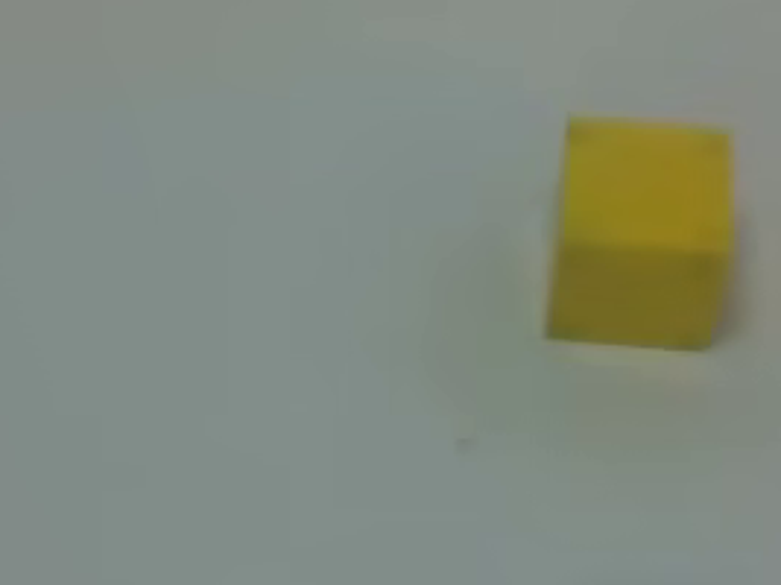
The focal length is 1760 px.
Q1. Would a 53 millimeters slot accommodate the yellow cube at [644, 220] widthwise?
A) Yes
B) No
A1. A)

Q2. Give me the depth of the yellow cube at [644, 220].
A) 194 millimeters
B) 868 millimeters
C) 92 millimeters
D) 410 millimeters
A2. D)

